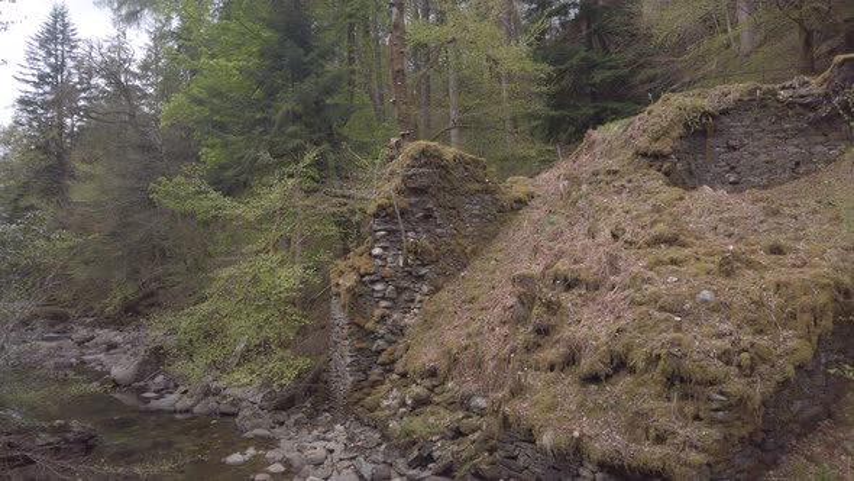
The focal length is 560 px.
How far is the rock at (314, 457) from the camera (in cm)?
784.0
